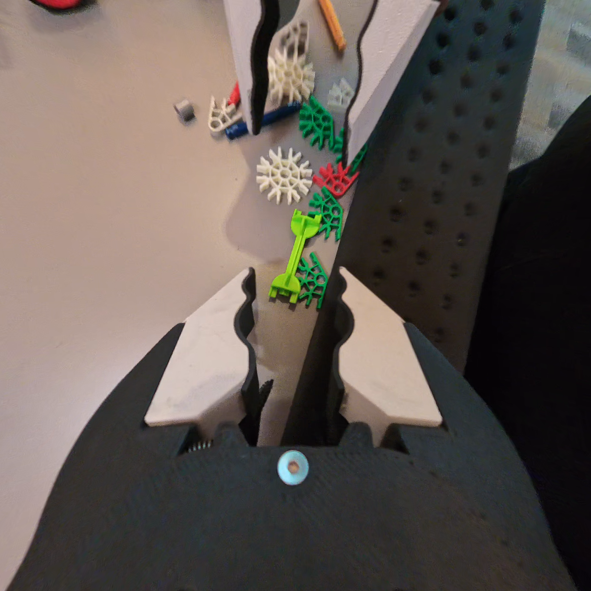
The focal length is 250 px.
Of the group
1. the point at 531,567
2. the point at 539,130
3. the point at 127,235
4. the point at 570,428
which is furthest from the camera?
the point at 539,130

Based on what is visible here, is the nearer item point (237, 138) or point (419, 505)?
point (419, 505)

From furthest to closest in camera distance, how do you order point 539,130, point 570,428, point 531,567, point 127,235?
point 539,130 > point 127,235 > point 570,428 > point 531,567

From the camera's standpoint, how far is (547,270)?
0.457 ft

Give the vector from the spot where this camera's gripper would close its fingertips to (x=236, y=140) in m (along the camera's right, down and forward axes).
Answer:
(-0.041, -0.091, 0.018)

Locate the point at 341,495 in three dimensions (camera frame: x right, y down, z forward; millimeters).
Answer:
(8, 37, 45)

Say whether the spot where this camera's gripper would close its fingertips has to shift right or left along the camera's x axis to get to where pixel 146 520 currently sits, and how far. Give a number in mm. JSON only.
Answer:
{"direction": "left", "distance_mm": 26}

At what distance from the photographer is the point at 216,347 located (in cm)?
8.2

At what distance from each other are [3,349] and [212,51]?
0.23 m

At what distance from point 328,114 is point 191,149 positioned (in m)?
0.10

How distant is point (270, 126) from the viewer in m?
0.17

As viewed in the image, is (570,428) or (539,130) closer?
(570,428)

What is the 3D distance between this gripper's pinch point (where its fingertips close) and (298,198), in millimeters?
53

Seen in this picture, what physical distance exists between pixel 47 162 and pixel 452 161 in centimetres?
25.9

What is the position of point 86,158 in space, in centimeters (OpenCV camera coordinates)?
(-13.3, -8.6, 15.7)

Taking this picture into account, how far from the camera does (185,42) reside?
6.72 inches

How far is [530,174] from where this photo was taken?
0.17 m

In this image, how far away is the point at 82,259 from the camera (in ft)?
0.50

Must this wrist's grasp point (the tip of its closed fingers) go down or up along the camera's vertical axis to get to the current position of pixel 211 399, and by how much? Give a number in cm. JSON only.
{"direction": "down", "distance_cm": 4.3}

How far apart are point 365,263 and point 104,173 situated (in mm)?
175

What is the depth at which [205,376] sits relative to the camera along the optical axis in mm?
72

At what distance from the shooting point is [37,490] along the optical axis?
0.461 ft

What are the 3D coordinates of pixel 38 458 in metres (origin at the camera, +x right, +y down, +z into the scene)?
(-0.147, 0.093, 0.142)

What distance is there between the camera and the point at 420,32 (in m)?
0.09

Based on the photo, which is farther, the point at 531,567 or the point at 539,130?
the point at 539,130

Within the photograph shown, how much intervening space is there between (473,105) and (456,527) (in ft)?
0.76

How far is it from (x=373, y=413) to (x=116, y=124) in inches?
8.62
